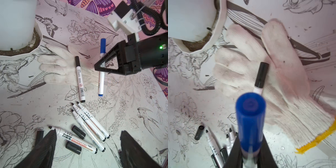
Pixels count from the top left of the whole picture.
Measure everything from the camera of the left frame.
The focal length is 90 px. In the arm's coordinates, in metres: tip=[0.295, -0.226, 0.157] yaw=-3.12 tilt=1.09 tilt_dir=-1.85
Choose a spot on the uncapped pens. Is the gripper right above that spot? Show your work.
Uncapped pens: at (90, 124)
Going straight down, the gripper lands at: (55, 139)
Error right in the picture ~ 0.081 m
Error up in the picture ~ 0.032 m
Picture right, in the arm's axes = (cos(yaw), sin(yaw)) = (cos(-3.12), sin(-3.12)) = (-1.000, -0.022)
Picture up, in the arm's axes = (-sin(yaw), cos(yaw)) = (0.022, -1.000)
Move = error right * picture right + error up * picture up = 0.081 * (-1.000, -0.022) + 0.032 * (0.022, -1.000) = (-0.080, -0.034) m
Goal = tip + move = (0.295, -0.226) + (-0.080, -0.034) = (0.215, -0.260) m
Length of the move = sqrt((-0.080)**2 + (-0.034)**2) = 0.087 m
Lined up (within 0.02 m)? 0.087 >= 0.02, so no
